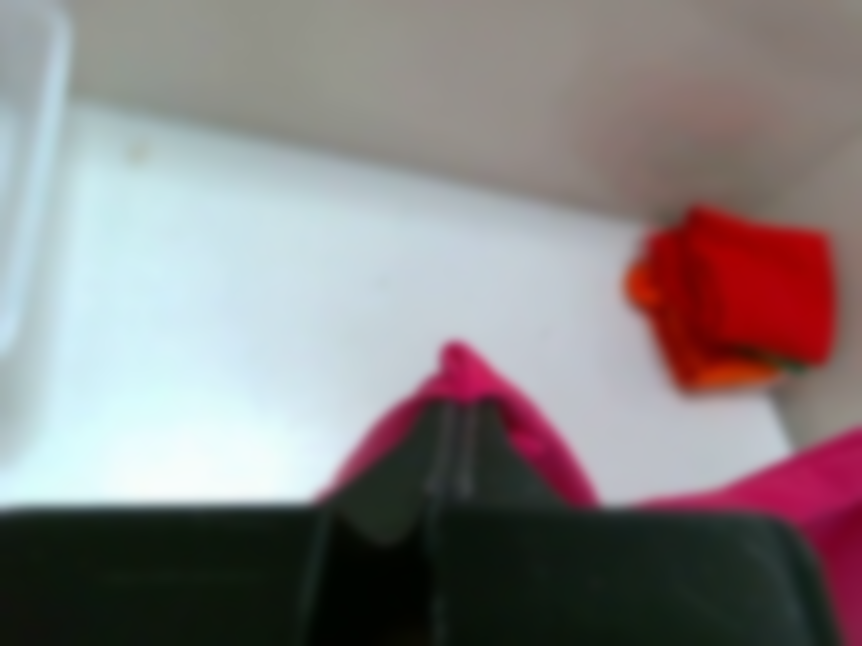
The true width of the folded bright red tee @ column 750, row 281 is 25.8 cm.
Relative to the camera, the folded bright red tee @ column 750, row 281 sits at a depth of 79.3 cm.
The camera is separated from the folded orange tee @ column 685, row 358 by 80.4 cm.
